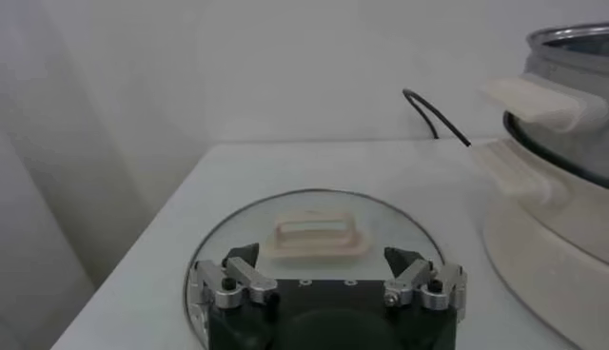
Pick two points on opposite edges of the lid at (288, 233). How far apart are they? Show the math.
Real size ~ 27.1 cm
Edges: (209, 232), (429, 236)
Size in pixels = sqrt((429 - 209)**2 + (236 - 232)**2) = 220 px
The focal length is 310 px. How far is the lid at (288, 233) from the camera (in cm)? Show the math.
Depth = focal length * real size / size in pixels = 310 * 27.1 / 220 = 38.2 cm
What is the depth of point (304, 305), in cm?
14.1
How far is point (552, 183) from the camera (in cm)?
22.5
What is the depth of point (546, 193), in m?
0.23
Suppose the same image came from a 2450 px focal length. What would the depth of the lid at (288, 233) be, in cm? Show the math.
Depth = focal length * real size / size in pixels = 2450 * 27.1 / 220 = 301.8 cm
